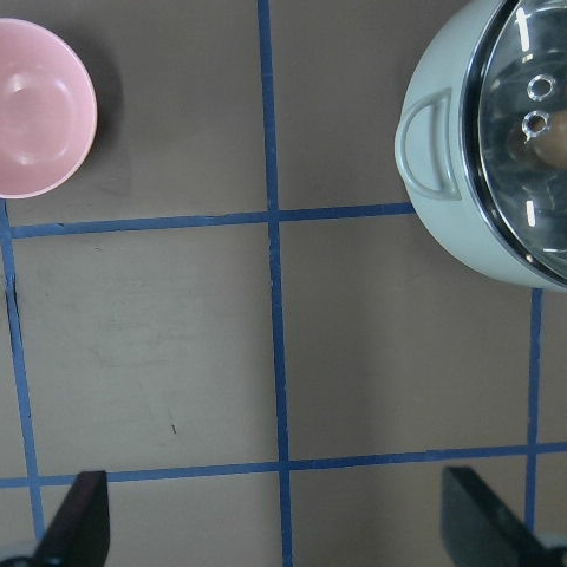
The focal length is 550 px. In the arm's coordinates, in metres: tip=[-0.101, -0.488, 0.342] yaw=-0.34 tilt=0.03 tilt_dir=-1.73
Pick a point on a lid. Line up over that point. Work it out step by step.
Lid: pixel (535, 138)
Spot straight below the gripper: (239, 296)
Gap right in the picture ≈ 0.236 m
Gap up in the picture ≈ 0.132 m
Picture right, in the arm's axes = (cos(yaw), sin(yaw)) = (cos(-0.34), sin(-0.34)) = (0.943, -0.333)
Picture up, in the arm's axes = (-sin(yaw), cos(yaw)) = (0.333, 0.943)
Move = gap right * picture right + gap up * picture up = 0.236 * (0.943, -0.333) + 0.132 * (0.333, 0.943) = (0.267, 0.046) m
New position = tip + move = (-0.101, -0.488) + (0.267, 0.046) = (0.166, -0.442) m
Distance to move = sqrt(0.267^2 + 0.046^2) = 0.271 m
Already lined up (within 0.02 m)? 0.271 >= 0.02, so no
